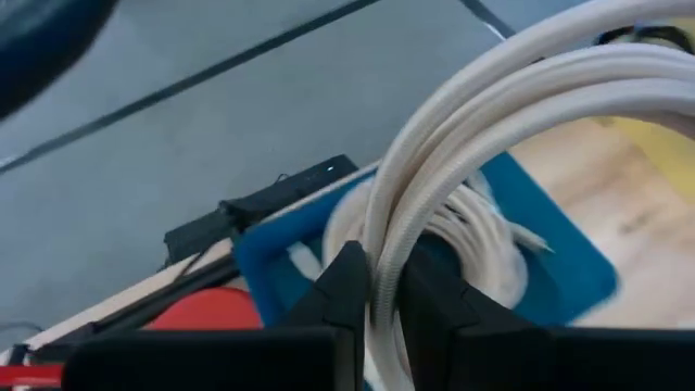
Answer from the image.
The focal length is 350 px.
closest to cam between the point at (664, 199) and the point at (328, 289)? the point at (328, 289)
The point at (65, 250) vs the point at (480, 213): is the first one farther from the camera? yep
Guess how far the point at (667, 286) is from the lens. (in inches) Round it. roughly 12 in
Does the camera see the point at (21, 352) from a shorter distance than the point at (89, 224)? yep
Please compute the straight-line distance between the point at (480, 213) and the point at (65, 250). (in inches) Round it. roughly 69 in
